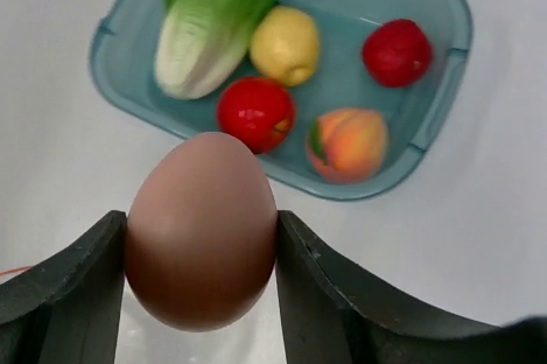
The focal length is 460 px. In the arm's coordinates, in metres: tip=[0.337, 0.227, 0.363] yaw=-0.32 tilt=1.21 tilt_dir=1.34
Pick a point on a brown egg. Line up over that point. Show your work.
Brown egg: pixel (202, 281)
Spot straight below the gripper: (201, 218)
Gap right in the picture ≈ 0.006 m
Gap up in the picture ≈ -0.021 m
Picture right, in the arm's axes = (cos(yaw), sin(yaw)) = (cos(-0.32), sin(-0.32)) = (0.949, -0.315)
Picture up, in the arm's axes = (-sin(yaw), cos(yaw)) = (0.315, 0.949)
Move = gap right × picture right + gap up × picture up = 0.006 × (0.949, -0.315) + (-0.021) × (0.315, 0.949) = (-0.001, -0.022) m
Target = tip + move = (0.337, 0.227) + (-0.001, -0.022) = (0.336, 0.205) m
Length of the move = √((-0.001)² + (-0.022)²) = 0.022 m
Already lined up (within 0.02 m)? 0.022 ≥ 0.02, so no
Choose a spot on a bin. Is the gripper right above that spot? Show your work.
Bin: pixel (447, 95)
Spot straight below the gripper: (201, 218)
Gap right in the picture ≈ 0.157 m
Gap up in the picture ≈ 0.153 m
Picture right, in the arm's axes = (cos(yaw), sin(yaw)) = (cos(-0.32), sin(-0.32)) = (0.949, -0.315)
Picture up, in the arm's axes = (-sin(yaw), cos(yaw)) = (0.315, 0.949)
Move = gap right × picture right + gap up × picture up = 0.157 × (0.949, -0.315) + 0.153 × (0.315, 0.949) = (0.197, 0.096) m
Target = tip + move = (0.337, 0.227) + (0.197, 0.096) = (0.534, 0.323) m
Length of the move = √(0.197² + 0.096²) = 0.219 m
Lined up (within 0.02 m)? 0.219 ≥ 0.02, so no
